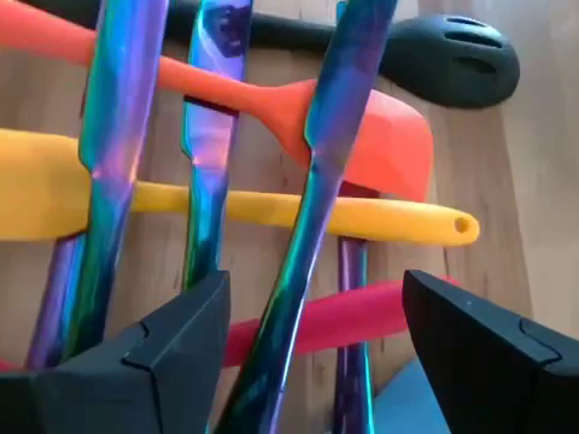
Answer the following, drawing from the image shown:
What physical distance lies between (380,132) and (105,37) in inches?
3.97

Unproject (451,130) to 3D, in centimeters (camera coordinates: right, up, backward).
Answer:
(8.3, 4.4, -20.1)

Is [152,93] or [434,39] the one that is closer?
[152,93]

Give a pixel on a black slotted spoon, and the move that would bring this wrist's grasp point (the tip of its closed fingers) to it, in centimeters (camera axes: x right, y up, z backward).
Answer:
(460, 54), offset (7.7, 10.0, -8.7)

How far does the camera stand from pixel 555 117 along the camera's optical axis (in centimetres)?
21.8

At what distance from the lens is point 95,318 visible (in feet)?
0.393

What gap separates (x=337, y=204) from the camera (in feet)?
0.489

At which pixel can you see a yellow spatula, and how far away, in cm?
[256, 205], 14.3 cm

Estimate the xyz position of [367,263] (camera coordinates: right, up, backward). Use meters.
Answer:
(0.031, -0.019, -0.158)

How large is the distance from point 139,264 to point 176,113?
6.8 centimetres

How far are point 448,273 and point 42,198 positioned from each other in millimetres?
165

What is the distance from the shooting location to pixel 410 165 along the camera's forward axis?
0.151 m

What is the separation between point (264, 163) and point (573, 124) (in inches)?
7.06

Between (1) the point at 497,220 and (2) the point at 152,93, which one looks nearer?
(2) the point at 152,93

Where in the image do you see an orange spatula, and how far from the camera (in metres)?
[375, 121], 0.149 metres

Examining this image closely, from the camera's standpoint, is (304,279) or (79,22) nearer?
(304,279)

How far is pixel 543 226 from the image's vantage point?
7.73 inches

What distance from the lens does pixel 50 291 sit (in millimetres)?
129

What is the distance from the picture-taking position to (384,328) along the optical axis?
13.0 centimetres

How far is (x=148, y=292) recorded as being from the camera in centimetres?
14.9
